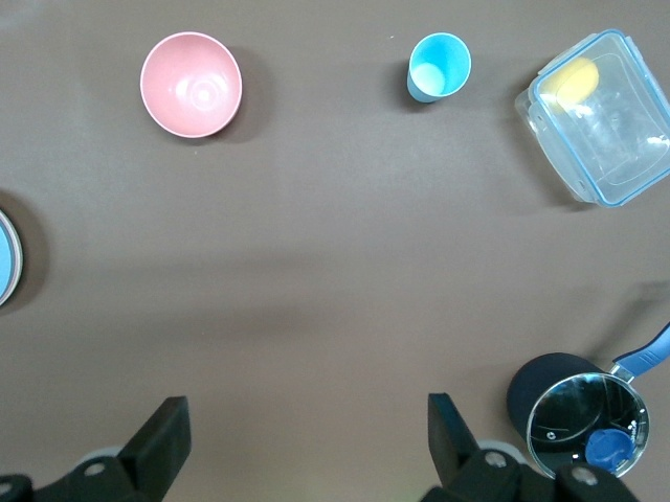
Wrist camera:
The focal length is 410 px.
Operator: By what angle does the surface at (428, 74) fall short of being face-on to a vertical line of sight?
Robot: 6 deg
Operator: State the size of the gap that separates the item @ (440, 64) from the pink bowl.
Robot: 22.4 cm
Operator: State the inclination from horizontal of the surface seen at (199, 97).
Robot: 6 deg
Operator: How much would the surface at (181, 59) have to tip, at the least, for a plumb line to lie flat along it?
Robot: 50 deg
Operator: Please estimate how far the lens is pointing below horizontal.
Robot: 83 deg
